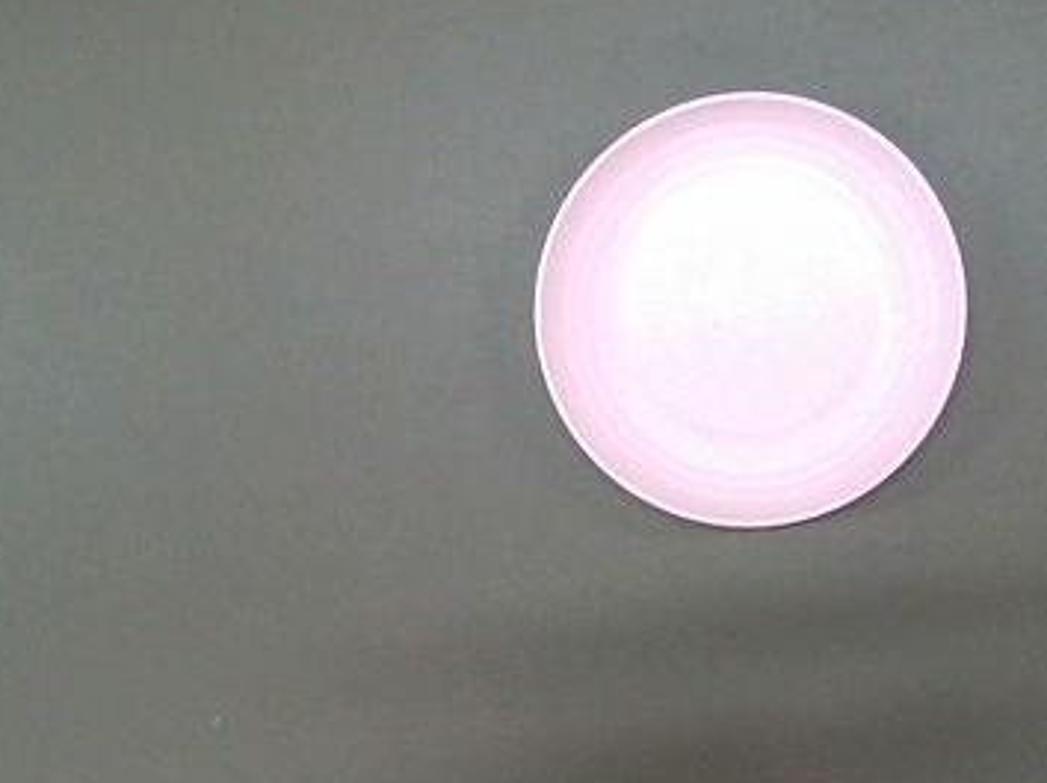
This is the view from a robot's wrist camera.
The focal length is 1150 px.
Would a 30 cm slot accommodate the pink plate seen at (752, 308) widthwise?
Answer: yes
